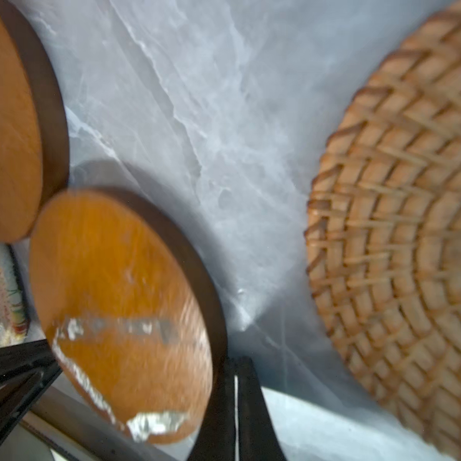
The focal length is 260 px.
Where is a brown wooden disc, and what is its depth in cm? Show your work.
Pixel: (127, 303)
Opposite edges: (69, 190), (190, 433)
Size in pixels = √((190 − 69)² + (433 − 190)²) = 271 px
Physical size ≈ 9.9 cm
Distance = focal length × physical size ÷ size in pixels = 260 × 9.9 ÷ 271 = 9.5 cm
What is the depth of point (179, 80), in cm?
8.2
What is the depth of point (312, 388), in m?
0.09
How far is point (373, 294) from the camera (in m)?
0.07
